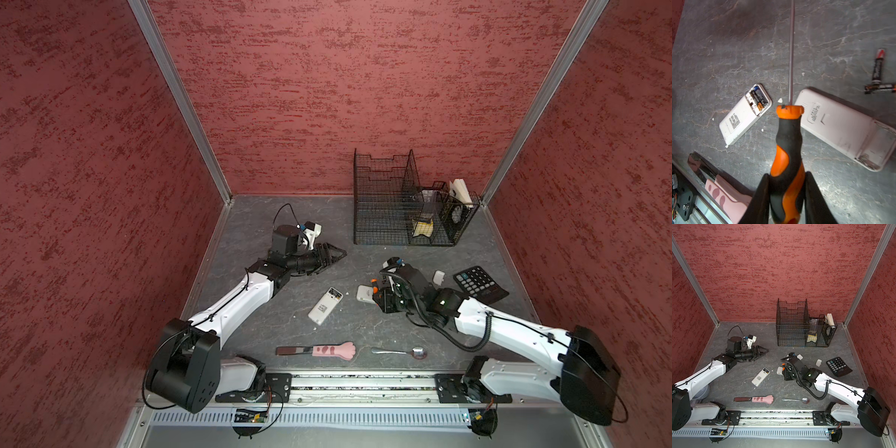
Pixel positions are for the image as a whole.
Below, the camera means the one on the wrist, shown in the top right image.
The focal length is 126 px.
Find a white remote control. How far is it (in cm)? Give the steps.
Location: (741, 118)
Edges: (722, 135), (766, 91)
Apparent size = √((766 − 722)² + (135 − 91)²) = 62 px
Actual size ≈ 12.9 cm
Depth = focal length × actual size ÷ apparent size = 126 × 12.9 ÷ 62 = 26.2 cm
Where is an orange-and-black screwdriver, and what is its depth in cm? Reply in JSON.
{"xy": [787, 155], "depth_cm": 8.0}
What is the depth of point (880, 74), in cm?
15.9
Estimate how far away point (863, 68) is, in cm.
17.6
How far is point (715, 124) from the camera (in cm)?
30.6
